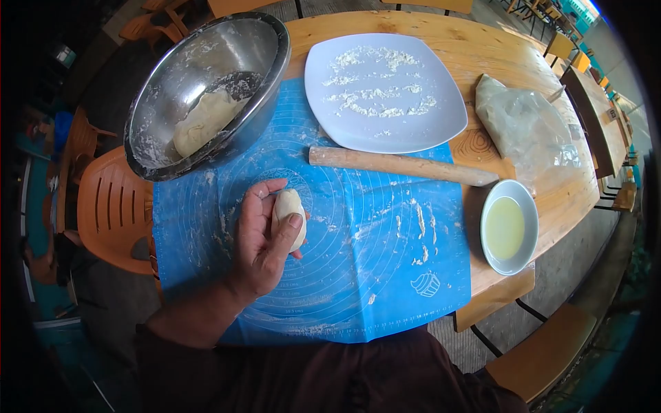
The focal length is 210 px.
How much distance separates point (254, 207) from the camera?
0.686 ft

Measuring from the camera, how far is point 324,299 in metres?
0.251

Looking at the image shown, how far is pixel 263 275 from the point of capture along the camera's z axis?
19.1 centimetres

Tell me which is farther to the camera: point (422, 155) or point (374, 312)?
point (422, 155)

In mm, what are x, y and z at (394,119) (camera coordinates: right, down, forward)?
(84, -118, 274)

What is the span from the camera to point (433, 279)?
0.248 m

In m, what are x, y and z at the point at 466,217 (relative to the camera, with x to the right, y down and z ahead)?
(0.185, 0.021, 0.255)

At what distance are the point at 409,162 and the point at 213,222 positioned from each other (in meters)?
0.278

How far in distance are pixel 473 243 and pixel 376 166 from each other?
18.1 centimetres

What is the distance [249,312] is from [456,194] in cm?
33.2

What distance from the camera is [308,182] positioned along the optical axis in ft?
0.881

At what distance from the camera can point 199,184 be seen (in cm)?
27.6

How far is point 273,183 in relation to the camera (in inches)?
8.94

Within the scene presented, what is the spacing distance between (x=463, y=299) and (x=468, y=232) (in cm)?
9.9

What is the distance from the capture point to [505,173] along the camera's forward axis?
26.2 centimetres

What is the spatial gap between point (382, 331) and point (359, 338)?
0.107 feet

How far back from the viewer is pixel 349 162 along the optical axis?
9.90 inches

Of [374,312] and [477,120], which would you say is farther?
[477,120]

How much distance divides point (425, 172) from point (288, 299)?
0.788ft

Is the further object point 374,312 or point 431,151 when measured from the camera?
point 431,151

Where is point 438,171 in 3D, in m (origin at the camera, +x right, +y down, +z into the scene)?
(0.132, -0.040, 0.243)
